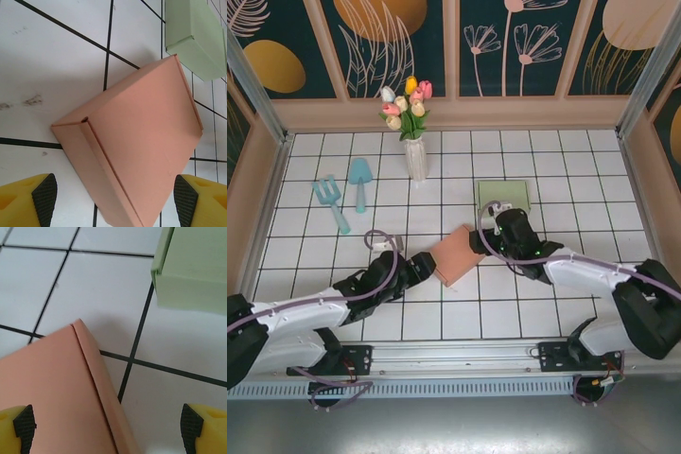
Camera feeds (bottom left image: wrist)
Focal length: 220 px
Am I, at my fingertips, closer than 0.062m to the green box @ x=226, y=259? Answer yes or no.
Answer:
no
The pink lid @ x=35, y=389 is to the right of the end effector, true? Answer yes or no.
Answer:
no
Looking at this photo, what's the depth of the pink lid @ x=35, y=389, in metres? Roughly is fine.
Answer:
0.15m
